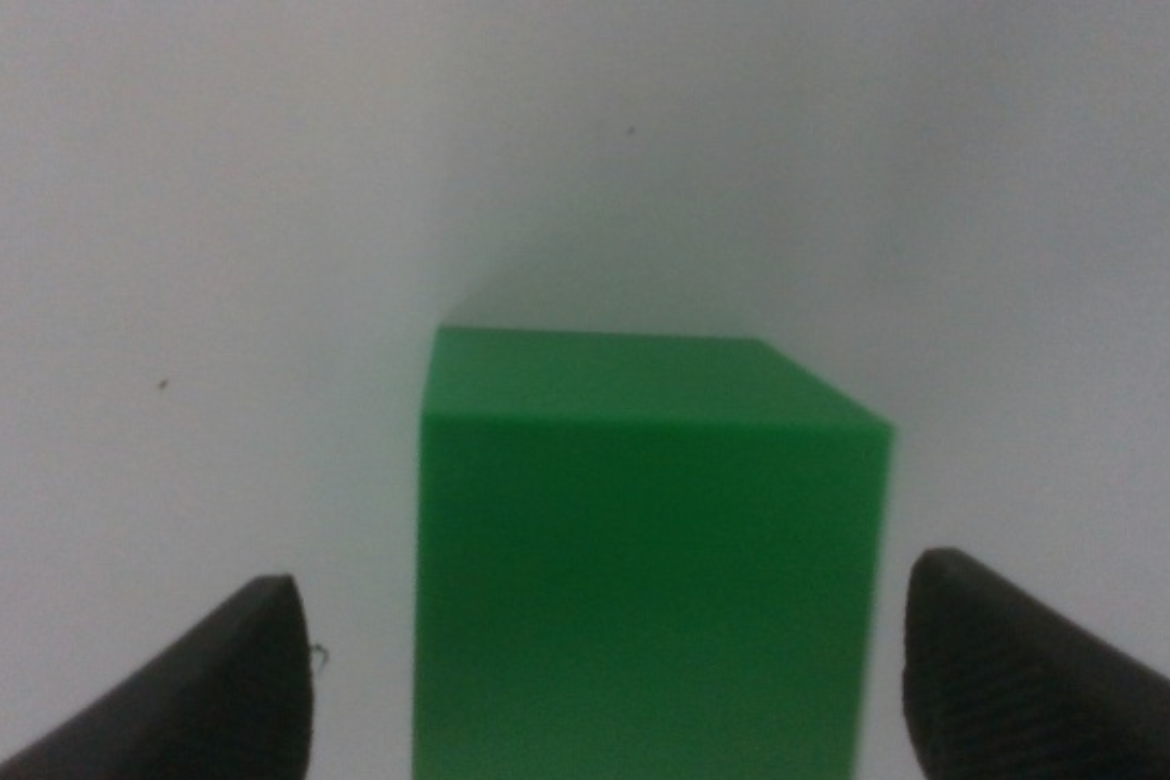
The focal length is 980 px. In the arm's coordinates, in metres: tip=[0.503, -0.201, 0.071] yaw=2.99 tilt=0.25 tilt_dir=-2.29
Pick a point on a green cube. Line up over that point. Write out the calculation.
Green cube: at (648, 553)
Where the gripper would land: (624, 630)
Offset right in the image ≈ 0.001 m
Offset up in the image ≈ 0.014 m
Image right, in the arm's axes = (cos(yaw), sin(yaw)) = (cos(2.99), sin(2.99)) = (-0.989, 0.151)
Image up, in the arm's axes = (-sin(yaw), cos(yaw)) = (-0.151, -0.989)
Move = offset right · image right + offset up · image up = 0.001 · (-0.989, 0.151) + 0.014 · (-0.151, -0.989) = (-0.003, -0.014) m
Goal = tip + move = (0.503, -0.201) + (-0.003, -0.014) = (0.500, -0.215) m
Length of the move = √((-0.003)² + (-0.014)²) = 0.014 m
Already lined up (within 0.02 m)? 0.014 < 0.02, so yes
